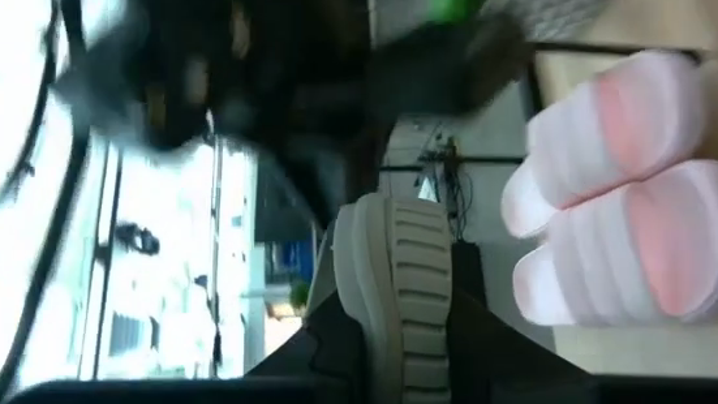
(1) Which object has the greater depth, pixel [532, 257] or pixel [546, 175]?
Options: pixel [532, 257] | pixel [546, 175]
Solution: pixel [532, 257]
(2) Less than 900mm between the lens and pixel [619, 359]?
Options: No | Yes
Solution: Yes
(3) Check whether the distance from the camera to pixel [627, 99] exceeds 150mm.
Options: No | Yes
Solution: Yes
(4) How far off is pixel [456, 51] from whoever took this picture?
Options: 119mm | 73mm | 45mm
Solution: 119mm
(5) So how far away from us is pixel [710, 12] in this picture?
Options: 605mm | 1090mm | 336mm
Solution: 336mm
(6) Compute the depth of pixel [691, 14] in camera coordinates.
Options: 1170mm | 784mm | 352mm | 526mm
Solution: 352mm
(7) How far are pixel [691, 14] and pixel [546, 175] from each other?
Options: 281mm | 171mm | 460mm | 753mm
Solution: 171mm
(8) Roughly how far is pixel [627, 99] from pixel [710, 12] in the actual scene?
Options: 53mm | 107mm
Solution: 107mm
